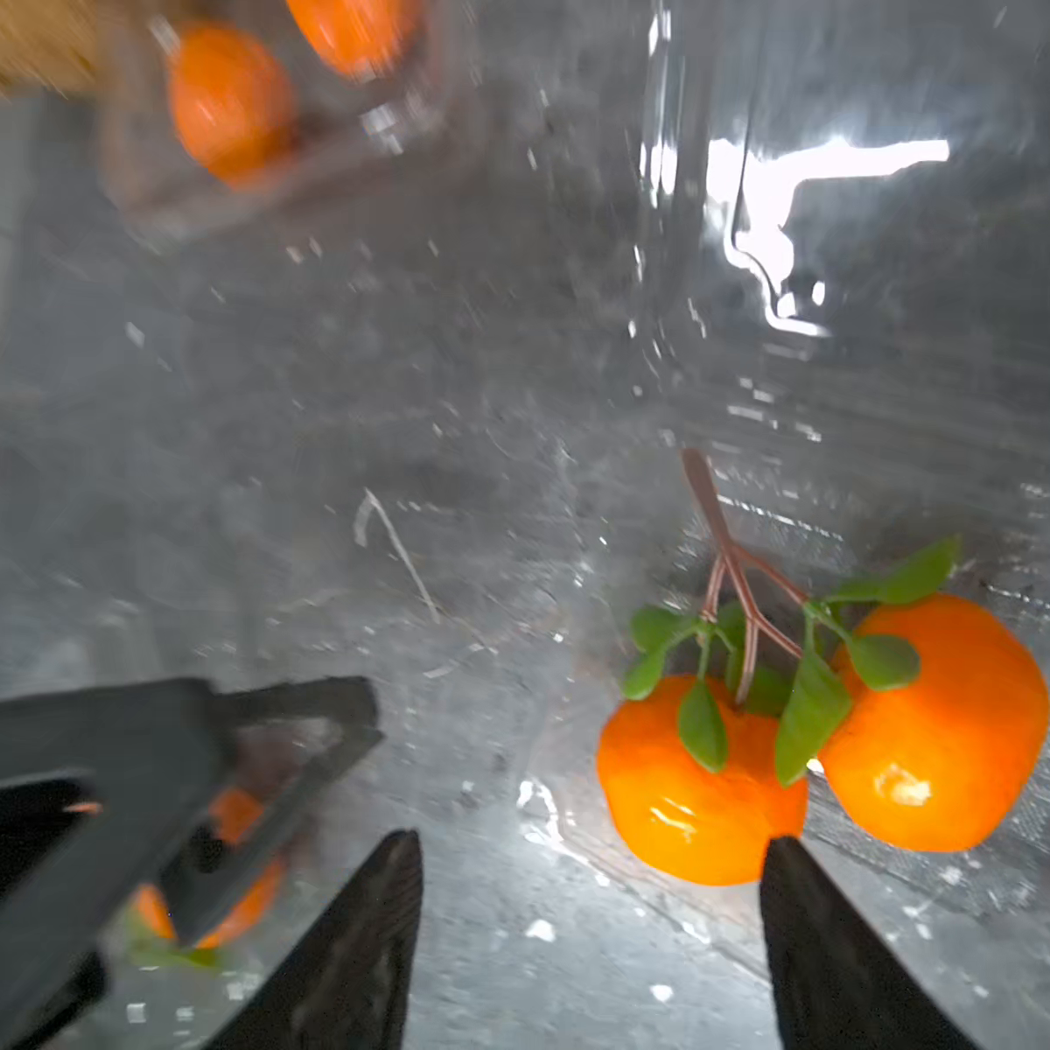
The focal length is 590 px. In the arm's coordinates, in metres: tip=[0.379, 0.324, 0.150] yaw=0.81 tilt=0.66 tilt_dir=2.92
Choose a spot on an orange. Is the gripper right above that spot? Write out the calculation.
Orange: at (695, 818)
Spot straight below the gripper: (698, 747)
Offset right in the picture ≈ 0.000 m
Offset up in the picture ≈ -0.018 m
Picture right, in the arm's axes = (cos(yaw), sin(yaw)) = (cos(0.81), sin(0.81)) = (0.689, 0.724)
Picture up, in the arm's axes = (-sin(yaw), cos(yaw)) = (-0.724, 0.689)
Move = offset right × picture right + offset up × picture up = 0.000 × (0.689, 0.724) + (-0.018) × (-0.724, 0.689) = (0.013, -0.012) m
Target = tip + move = (0.379, 0.324) + (0.013, -0.012) = (0.392, 0.312) m
Distance to move = √(0.013² + (-0.012)²) = 0.018 m
Lined up (within 0.02 m)? 0.018 < 0.02, so yes
